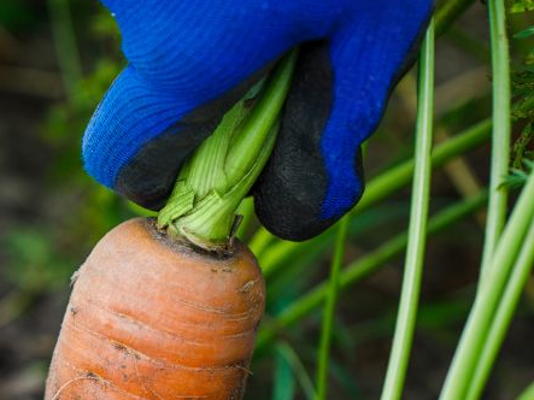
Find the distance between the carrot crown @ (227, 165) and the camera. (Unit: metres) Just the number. 0.452
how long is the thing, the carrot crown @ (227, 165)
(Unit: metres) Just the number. 0.050
